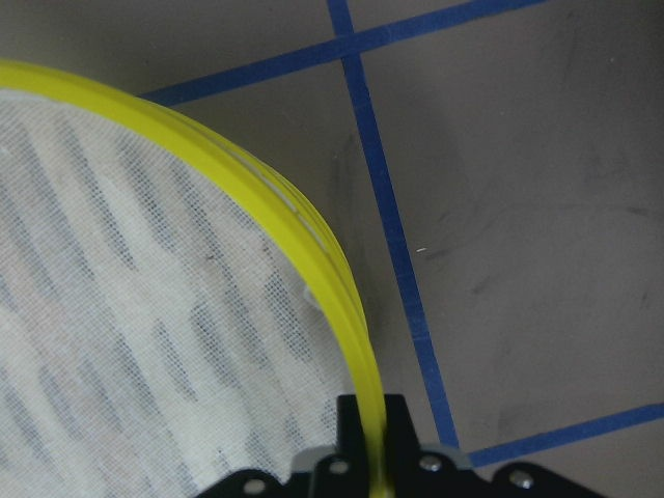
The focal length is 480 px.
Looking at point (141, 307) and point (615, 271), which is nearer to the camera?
point (141, 307)

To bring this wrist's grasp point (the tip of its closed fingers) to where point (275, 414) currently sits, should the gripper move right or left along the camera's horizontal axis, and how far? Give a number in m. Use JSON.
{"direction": "left", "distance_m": 0.034}

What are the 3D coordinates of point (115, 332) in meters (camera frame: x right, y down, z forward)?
(-0.084, 0.033, 0.180)

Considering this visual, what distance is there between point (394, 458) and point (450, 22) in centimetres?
21.6

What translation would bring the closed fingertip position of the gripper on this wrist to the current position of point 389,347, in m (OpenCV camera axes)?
(0.017, -0.004, 0.104)

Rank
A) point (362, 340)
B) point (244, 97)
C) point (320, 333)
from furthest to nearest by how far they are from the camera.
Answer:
point (244, 97)
point (320, 333)
point (362, 340)

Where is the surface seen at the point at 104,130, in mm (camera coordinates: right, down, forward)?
(-82, -41, 168)

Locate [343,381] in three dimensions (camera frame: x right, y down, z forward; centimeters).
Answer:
(0.2, 4.9, 17.3)

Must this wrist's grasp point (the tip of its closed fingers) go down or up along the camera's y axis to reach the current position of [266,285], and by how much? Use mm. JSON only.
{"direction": "up", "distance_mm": 46}

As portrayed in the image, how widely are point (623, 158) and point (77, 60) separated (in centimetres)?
29.2

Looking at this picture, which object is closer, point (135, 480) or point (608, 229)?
point (135, 480)

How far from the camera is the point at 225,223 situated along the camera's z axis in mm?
171

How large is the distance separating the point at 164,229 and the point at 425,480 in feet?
0.40

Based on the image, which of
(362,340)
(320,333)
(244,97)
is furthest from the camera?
(244,97)

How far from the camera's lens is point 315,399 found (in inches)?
6.89

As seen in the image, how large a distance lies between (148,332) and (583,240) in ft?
0.73

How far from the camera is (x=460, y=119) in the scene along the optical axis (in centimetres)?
25.2

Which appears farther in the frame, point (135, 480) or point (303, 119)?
point (303, 119)

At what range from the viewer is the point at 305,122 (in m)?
0.25

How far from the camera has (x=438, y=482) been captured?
4.18 inches

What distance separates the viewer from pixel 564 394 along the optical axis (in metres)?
0.27

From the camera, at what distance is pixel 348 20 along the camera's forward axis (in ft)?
0.81

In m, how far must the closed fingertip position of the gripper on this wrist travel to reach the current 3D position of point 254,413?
0.05

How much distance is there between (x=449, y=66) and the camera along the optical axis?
25.0cm

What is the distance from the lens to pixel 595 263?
0.26 meters

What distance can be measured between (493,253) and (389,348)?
76 mm
